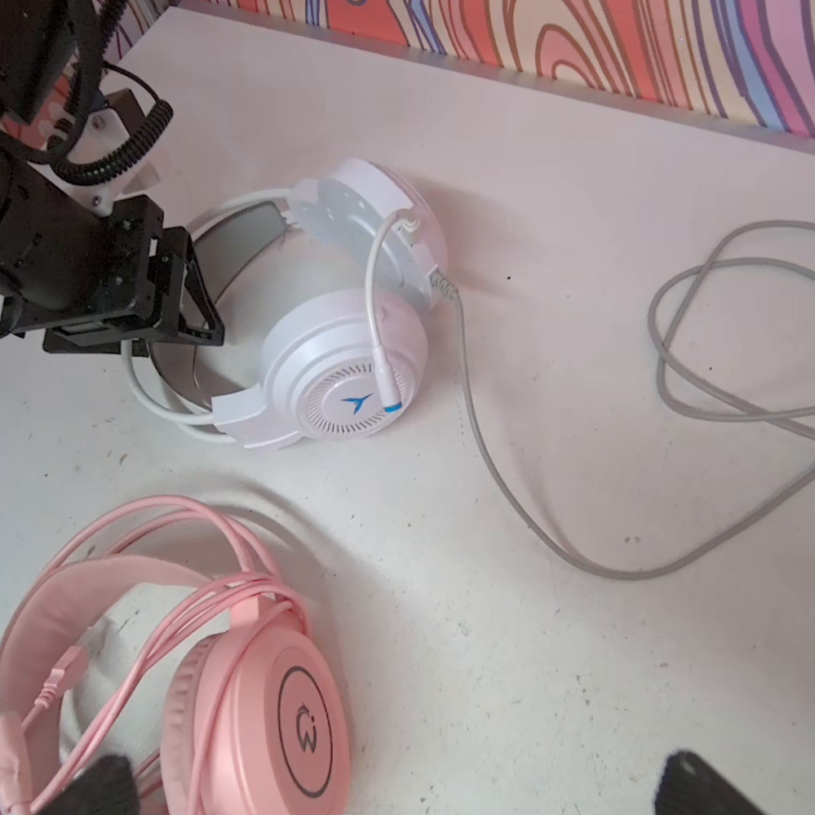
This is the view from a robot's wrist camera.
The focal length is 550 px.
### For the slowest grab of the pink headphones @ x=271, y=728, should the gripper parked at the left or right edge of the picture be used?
right

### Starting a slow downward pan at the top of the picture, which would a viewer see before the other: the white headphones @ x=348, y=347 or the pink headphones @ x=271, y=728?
the white headphones

